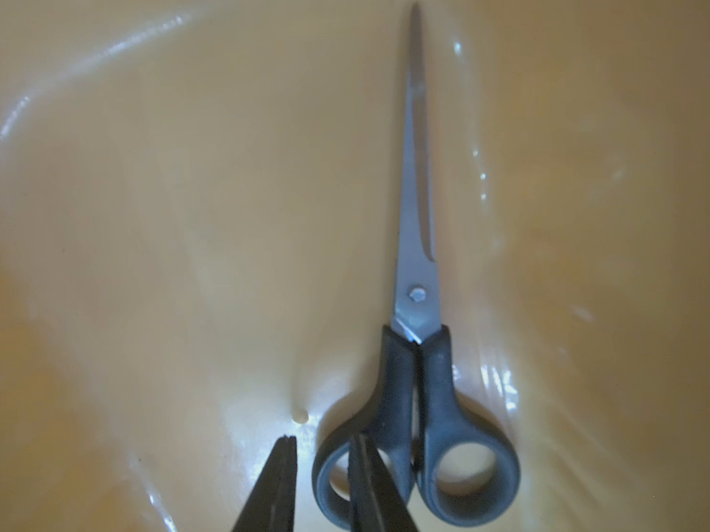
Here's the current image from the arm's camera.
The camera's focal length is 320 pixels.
Should the robot shift its gripper right or left to make more space between the gripper and the black-handled steel scissors? Answer: left
Would the broad bright blade require a move to the left to line up with the stationary gripper? Answer yes or no. Answer: yes
